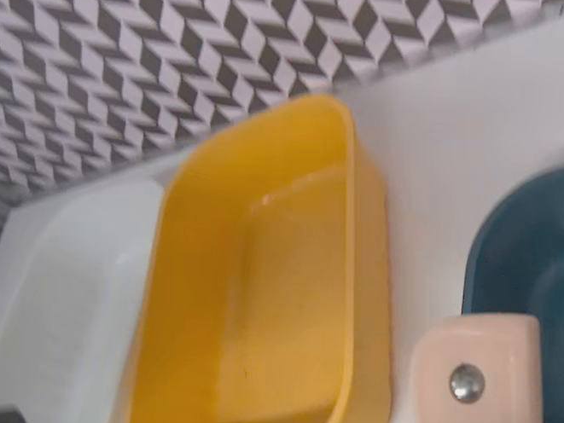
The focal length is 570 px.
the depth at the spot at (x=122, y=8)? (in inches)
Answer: Maybe 20.8in.
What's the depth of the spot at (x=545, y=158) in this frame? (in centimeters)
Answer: 33.4cm, roughly.
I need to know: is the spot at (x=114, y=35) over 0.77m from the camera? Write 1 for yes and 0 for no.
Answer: 0
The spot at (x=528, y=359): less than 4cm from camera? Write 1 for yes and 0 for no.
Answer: 0
